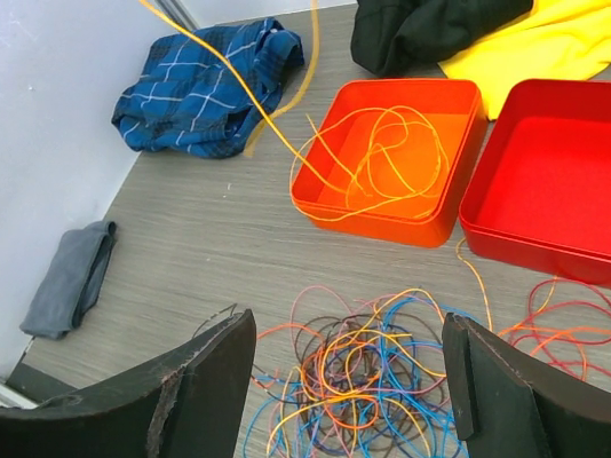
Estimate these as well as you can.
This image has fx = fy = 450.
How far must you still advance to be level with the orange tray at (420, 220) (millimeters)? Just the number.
241
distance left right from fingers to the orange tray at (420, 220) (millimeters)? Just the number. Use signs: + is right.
63
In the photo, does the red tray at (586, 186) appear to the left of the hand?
No.
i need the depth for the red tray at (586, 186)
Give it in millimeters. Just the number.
446
